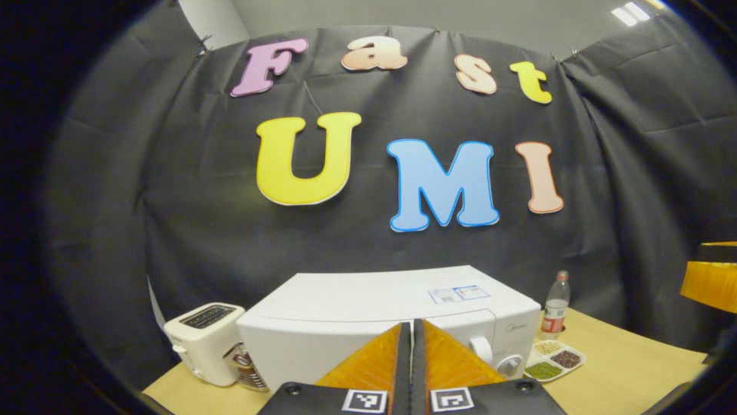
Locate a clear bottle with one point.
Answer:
(556, 304)

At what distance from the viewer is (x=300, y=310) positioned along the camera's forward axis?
0.320m

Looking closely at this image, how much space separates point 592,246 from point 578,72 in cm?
108.3

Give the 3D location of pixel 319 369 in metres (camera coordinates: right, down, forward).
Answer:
(-0.076, 0.241, 0.251)

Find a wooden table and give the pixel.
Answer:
(626,383)

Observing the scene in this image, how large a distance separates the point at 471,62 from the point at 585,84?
694mm

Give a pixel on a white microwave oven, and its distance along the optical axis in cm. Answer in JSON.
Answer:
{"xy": [375, 306], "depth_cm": 33.0}

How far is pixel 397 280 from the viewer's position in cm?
45.8

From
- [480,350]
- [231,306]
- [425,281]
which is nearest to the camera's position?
[480,350]

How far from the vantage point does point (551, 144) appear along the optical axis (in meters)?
0.757

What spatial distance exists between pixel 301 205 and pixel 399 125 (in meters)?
0.427

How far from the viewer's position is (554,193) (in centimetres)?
71.7

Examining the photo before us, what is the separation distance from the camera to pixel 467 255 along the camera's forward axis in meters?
0.702

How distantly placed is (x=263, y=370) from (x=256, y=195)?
0.565 metres

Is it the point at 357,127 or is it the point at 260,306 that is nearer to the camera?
the point at 260,306

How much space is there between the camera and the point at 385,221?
2.357 ft

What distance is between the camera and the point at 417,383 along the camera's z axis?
0.074 metres

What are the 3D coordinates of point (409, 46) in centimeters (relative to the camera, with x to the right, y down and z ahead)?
(13.9, -77.7, 81.3)

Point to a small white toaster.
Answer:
(205,340)

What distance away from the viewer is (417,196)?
72.8cm

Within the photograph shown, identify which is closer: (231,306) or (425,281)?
(425,281)
